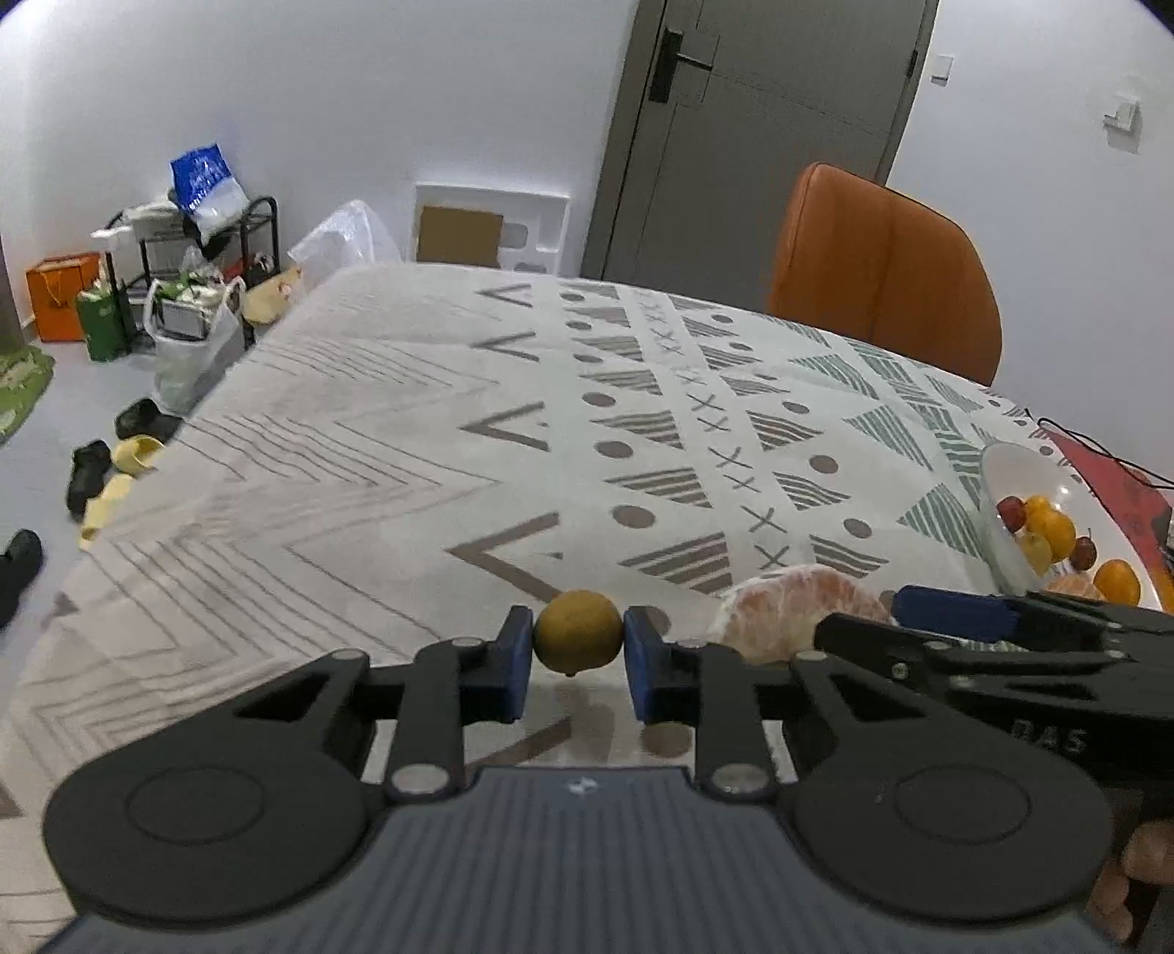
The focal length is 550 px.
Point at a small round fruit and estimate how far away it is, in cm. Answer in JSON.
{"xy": [1012, 511], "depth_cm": 27.6}
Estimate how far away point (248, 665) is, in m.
0.15
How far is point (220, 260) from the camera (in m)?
1.34
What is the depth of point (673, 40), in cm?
111.0
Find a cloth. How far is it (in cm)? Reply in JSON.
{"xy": [442, 445], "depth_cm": 24.8}
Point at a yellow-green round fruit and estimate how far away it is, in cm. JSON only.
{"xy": [580, 627], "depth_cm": 13.7}
